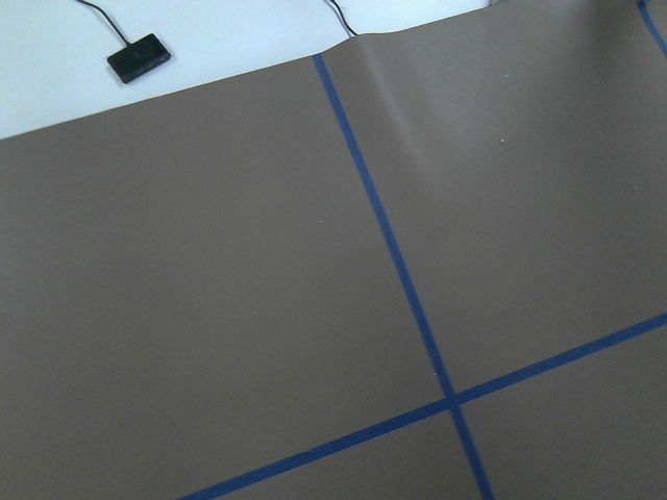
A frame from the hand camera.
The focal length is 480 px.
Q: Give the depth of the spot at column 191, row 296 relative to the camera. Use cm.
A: about 45.4 centimeters
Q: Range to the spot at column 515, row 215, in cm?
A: about 49.3 centimeters
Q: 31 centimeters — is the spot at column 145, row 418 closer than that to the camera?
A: no
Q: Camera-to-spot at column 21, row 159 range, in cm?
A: about 48.7 centimeters
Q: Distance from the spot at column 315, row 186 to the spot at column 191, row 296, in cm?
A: about 16.2 centimeters
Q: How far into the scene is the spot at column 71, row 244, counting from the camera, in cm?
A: about 46.5 centimeters
